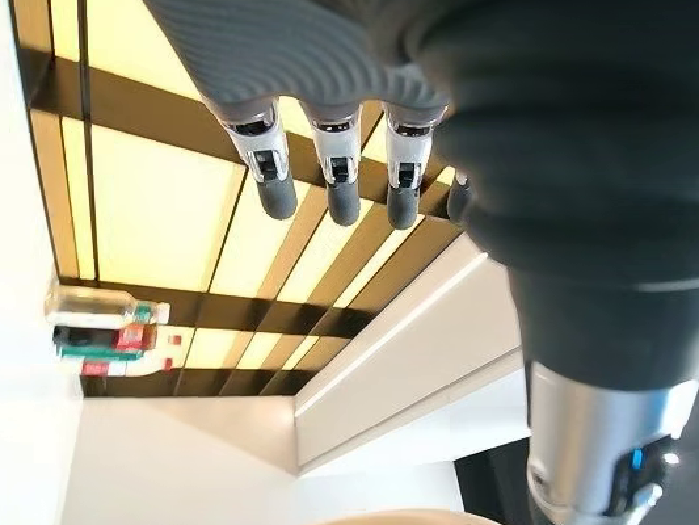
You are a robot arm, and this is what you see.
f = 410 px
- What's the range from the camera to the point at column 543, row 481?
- It's about 8.7 cm away.
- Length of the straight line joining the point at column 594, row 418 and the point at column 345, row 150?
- About 13.1 cm apart.
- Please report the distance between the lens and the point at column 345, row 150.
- It's roughly 17.0 cm from the lens.
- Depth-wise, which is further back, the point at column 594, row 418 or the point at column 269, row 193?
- Farther: the point at column 269, row 193
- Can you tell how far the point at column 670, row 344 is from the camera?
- Around 6.1 cm.
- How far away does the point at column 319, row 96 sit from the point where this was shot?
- Around 10.4 cm.
